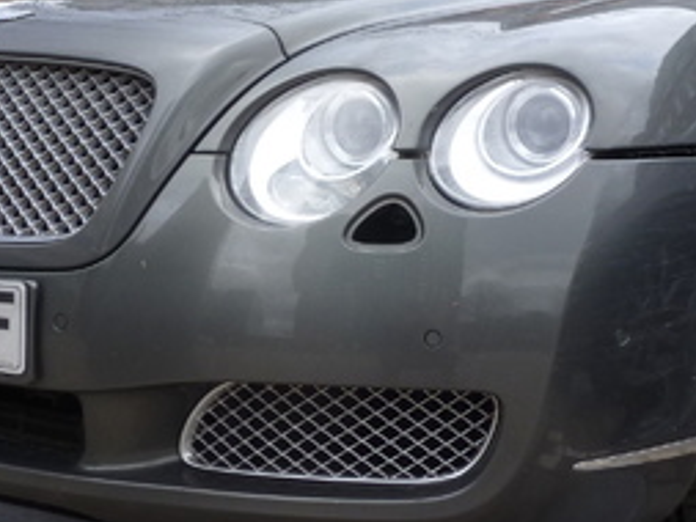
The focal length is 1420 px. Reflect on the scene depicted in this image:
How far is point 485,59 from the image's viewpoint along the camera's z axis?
2.00m

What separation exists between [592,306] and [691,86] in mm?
401

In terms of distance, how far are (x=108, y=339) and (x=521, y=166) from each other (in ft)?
2.03

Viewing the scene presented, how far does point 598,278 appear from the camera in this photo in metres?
1.89

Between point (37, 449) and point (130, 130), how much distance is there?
0.51 m

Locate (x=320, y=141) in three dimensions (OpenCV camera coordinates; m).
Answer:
(-0.04, -0.17, 2.00)

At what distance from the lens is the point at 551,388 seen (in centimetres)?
188

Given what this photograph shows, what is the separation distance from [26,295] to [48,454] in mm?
264

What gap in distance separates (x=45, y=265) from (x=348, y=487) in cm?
54

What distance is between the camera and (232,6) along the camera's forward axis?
2.30 metres

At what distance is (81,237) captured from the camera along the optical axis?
2.02 meters

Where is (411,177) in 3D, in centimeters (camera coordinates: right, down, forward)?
(8, -11, 191)

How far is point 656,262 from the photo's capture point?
1.95 metres

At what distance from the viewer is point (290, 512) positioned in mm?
1975

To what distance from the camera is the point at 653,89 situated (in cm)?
201

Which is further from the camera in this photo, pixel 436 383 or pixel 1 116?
pixel 1 116

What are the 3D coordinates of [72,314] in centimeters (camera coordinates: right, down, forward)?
(-39, 8, 200)

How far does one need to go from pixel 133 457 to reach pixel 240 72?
22.8 inches

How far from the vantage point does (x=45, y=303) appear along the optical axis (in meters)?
2.02
